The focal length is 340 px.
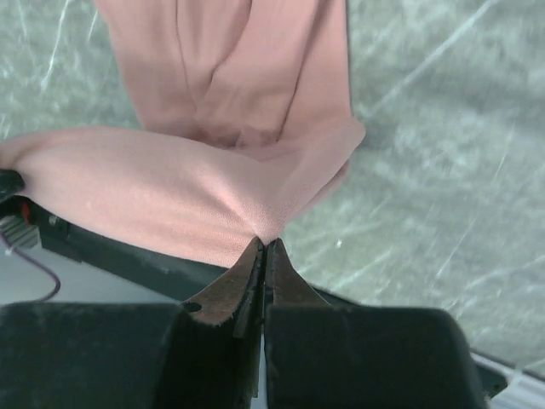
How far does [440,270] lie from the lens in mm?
369

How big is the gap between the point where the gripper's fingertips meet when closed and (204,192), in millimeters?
46

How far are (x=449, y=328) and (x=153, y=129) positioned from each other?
1.165ft

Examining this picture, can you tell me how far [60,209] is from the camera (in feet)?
0.690

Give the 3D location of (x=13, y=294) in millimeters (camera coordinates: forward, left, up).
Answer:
(575, 463, -159)

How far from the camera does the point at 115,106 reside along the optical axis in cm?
35.9

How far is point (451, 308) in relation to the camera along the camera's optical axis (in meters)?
0.391

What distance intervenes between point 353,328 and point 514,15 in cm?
31.3

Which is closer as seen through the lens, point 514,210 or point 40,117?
point 514,210

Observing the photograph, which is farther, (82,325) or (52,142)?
(52,142)

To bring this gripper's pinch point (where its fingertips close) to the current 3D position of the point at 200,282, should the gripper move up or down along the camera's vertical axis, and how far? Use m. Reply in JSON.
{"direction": "down", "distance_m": 0.090}

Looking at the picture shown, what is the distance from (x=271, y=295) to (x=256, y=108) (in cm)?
24.7

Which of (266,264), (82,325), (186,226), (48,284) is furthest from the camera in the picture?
(48,284)

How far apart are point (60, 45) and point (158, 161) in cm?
26.1

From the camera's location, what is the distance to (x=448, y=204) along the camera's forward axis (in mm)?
330

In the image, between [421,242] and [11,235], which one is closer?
[421,242]

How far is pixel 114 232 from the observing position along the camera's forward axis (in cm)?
19.1

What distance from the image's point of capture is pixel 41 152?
0.209 meters

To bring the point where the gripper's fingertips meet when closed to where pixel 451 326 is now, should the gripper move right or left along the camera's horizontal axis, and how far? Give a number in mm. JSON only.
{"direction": "right", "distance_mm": 22}

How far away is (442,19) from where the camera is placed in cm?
25.8

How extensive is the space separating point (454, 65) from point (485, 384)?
0.397 meters

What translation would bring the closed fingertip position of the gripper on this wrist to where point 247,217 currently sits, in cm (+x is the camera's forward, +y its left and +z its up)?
(1.2, 1.0, 1.1)

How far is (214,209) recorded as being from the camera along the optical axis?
169mm

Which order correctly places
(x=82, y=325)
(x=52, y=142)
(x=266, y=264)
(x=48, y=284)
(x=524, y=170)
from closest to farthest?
(x=82, y=325)
(x=266, y=264)
(x=52, y=142)
(x=524, y=170)
(x=48, y=284)

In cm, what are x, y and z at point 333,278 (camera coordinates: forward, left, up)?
(40.8, -6.6, -9.2)

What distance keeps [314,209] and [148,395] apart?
1.120 ft

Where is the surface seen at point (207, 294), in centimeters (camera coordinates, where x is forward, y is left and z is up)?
(8.4, 1.8, -2.3)
